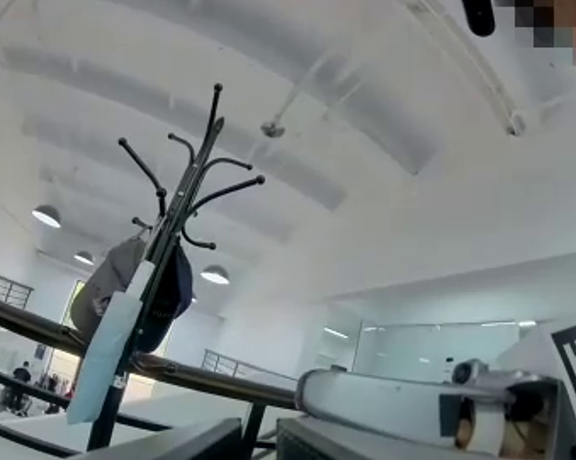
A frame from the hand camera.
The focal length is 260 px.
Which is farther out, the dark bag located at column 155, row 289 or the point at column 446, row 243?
The point at column 446, row 243

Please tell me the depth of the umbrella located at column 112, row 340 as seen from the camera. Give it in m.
0.372 m

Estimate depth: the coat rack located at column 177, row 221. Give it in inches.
23.0 in

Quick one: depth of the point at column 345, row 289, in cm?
324.3 cm

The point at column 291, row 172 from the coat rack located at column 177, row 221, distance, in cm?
322.0 cm

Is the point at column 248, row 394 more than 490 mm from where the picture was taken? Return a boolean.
True

